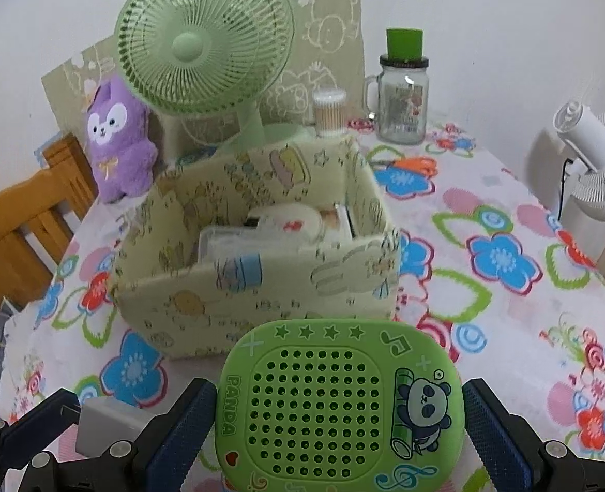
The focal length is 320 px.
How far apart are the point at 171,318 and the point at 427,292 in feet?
0.690

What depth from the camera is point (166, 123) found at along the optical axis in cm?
53.7

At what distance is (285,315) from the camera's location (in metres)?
0.211

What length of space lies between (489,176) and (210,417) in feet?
1.462

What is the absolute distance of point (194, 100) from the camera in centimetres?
33.7

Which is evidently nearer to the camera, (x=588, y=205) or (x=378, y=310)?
(x=378, y=310)

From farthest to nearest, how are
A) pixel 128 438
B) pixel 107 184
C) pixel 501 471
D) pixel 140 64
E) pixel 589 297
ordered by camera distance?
pixel 107 184 > pixel 140 64 > pixel 589 297 > pixel 128 438 > pixel 501 471

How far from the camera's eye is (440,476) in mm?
78

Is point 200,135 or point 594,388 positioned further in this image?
point 200,135

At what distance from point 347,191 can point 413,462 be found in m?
0.257

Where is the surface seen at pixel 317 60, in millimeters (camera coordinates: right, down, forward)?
(16, -336, 503)

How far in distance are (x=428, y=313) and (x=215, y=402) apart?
198 mm

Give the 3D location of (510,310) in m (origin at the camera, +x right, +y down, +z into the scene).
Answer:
(0.182, 0.052, 0.233)

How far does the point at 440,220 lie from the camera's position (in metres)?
0.331

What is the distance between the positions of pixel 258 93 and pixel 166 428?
37.2 centimetres

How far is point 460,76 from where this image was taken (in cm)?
52.8

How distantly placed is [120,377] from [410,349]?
270mm

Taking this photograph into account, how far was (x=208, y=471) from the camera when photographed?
180 mm

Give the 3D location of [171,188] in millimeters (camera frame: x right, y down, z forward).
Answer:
(-132, -61, 301)

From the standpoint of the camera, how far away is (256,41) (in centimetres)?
28.9

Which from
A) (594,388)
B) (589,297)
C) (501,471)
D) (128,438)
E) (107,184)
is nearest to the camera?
(501,471)

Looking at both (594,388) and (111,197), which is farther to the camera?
(111,197)

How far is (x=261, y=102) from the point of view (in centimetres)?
54.7
